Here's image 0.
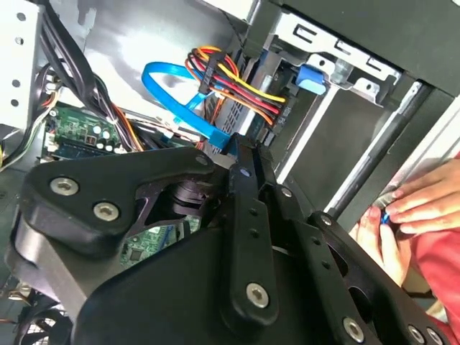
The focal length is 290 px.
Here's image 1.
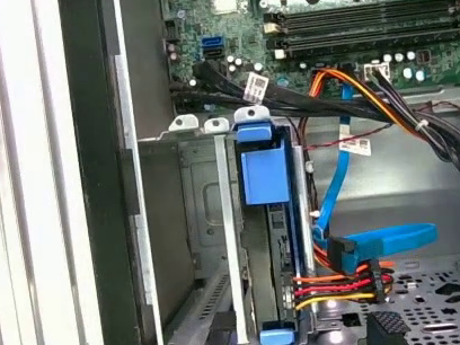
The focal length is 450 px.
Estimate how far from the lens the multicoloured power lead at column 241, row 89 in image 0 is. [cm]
16.5 centimetres
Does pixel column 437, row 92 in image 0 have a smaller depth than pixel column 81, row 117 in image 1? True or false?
true
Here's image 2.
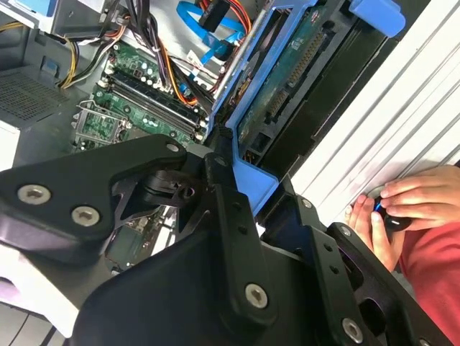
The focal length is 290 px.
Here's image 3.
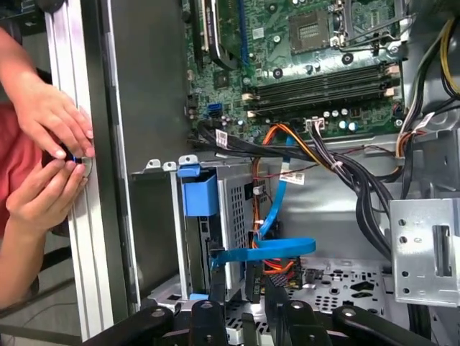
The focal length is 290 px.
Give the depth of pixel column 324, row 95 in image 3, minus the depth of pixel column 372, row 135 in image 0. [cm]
10.7 centimetres
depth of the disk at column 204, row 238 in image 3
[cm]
22.7 centimetres
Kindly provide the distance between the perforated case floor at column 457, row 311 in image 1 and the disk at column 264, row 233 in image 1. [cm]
15.1 centimetres
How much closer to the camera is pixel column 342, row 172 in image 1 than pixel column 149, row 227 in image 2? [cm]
18.4 centimetres
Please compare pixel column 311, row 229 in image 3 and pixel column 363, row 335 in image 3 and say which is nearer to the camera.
pixel column 363, row 335 in image 3
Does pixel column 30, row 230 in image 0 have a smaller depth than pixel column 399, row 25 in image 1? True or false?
true
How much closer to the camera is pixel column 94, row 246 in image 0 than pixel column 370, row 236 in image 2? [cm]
40.0 centimetres
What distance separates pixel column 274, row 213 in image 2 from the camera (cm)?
13.2 centimetres
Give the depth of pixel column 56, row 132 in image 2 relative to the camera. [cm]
37.3 centimetres
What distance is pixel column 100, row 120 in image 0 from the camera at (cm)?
29.1 centimetres
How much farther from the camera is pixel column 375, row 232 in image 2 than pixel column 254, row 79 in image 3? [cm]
11.0 centimetres
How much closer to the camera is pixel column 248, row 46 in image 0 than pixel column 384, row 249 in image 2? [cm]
32.1 centimetres
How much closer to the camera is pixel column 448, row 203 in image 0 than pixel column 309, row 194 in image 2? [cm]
11.3 centimetres
